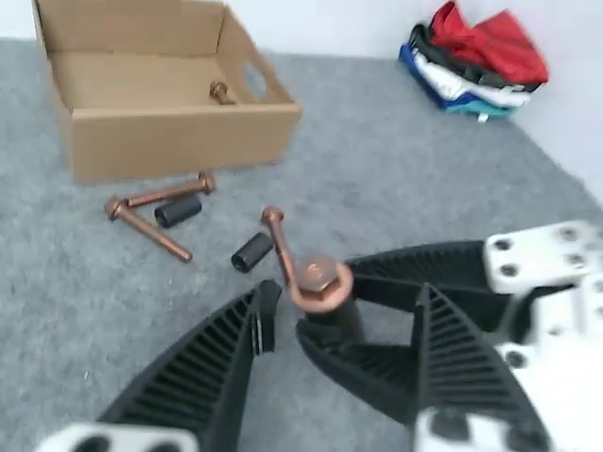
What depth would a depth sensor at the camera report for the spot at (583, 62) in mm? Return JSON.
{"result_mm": 608}
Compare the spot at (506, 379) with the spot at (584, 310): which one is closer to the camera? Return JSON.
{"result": "spot at (506, 379)"}
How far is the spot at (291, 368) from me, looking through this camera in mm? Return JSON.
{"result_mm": 300}
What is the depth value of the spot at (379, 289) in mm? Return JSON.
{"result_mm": 157}
